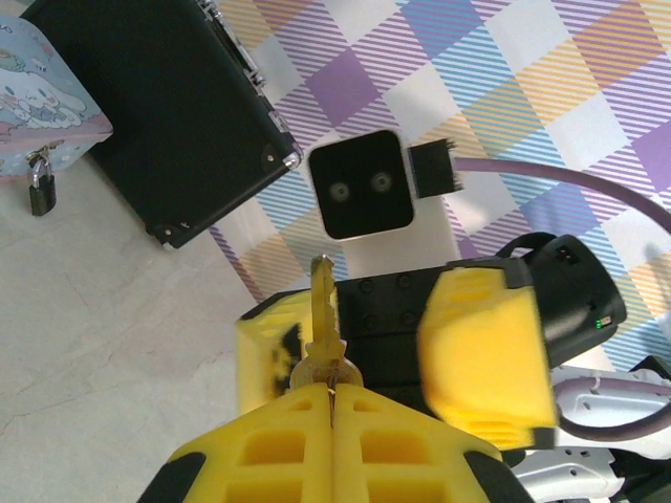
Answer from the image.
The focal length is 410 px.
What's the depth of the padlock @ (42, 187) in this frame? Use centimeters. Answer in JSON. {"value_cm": 37.3}
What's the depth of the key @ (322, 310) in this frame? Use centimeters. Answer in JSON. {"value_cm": 9.5}
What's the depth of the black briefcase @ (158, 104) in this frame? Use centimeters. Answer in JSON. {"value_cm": 45.3}
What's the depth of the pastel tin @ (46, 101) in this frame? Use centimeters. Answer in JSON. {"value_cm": 36.5}
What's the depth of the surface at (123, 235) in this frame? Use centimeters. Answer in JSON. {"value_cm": 47.5}
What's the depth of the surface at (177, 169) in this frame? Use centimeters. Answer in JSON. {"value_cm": 47.5}
